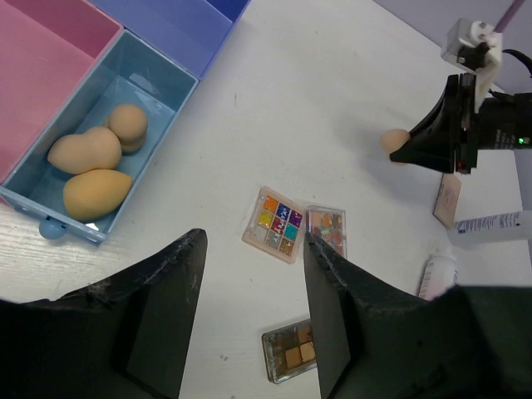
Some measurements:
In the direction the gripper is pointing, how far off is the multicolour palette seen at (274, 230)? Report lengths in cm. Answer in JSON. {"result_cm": 14.1}
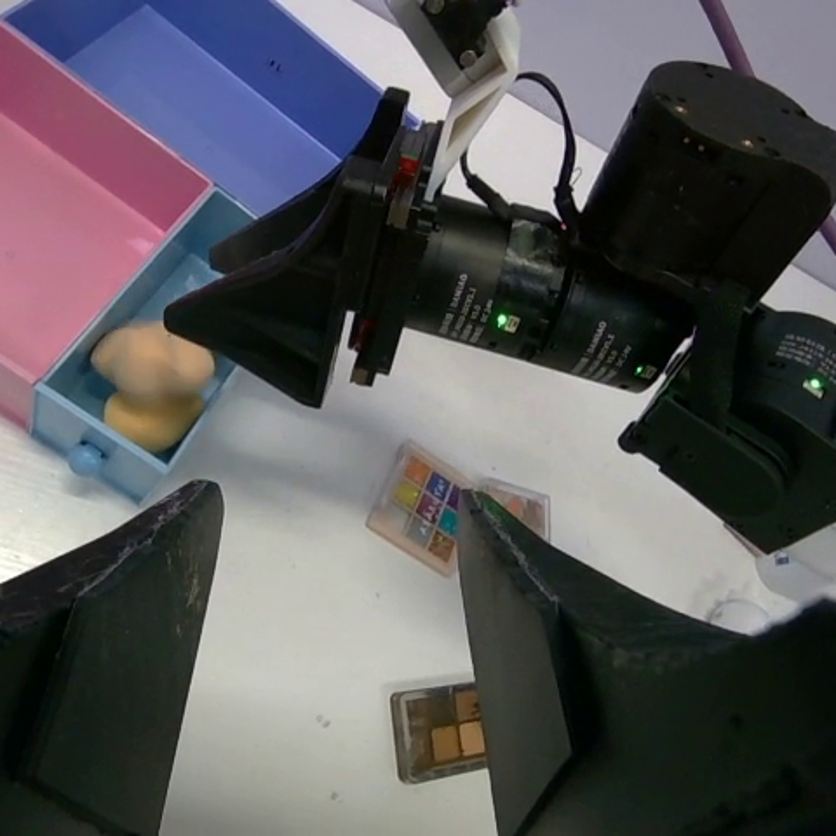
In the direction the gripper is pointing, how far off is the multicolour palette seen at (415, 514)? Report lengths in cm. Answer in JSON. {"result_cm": 17.1}
